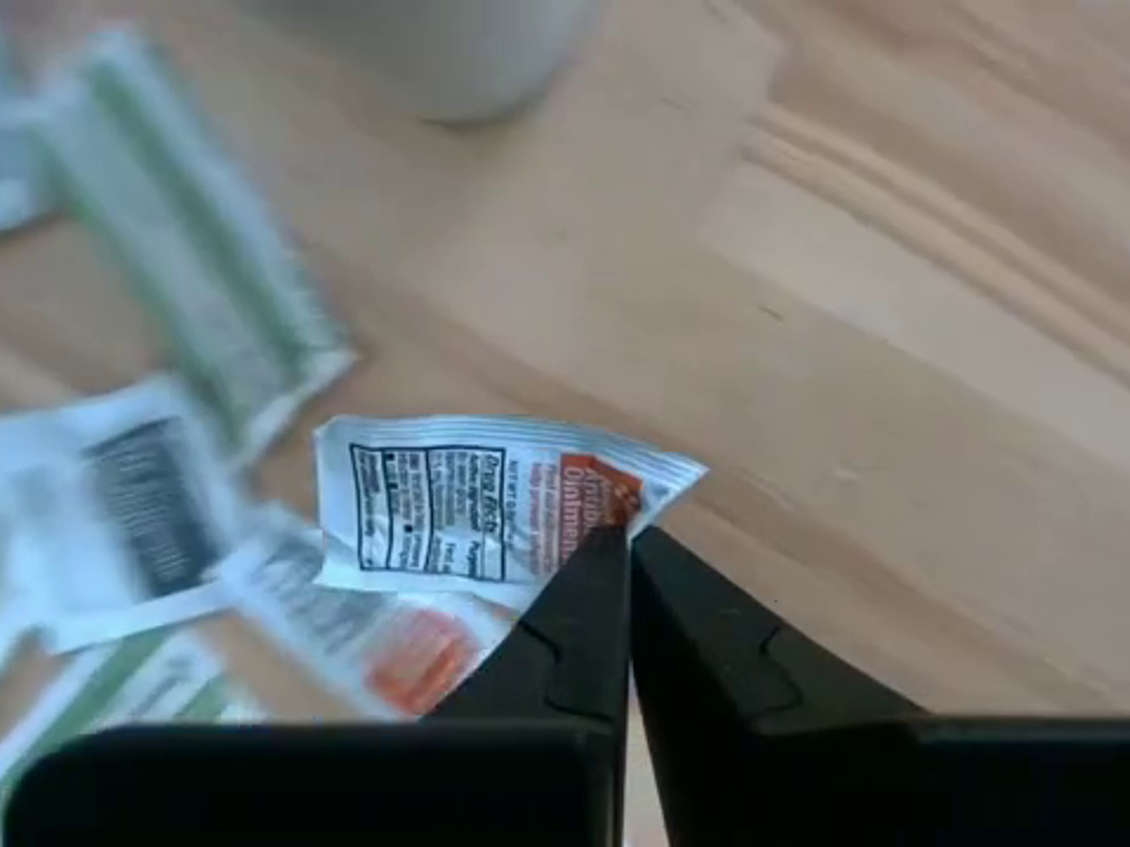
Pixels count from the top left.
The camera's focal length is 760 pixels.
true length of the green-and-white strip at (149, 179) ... 8.3 centimeters
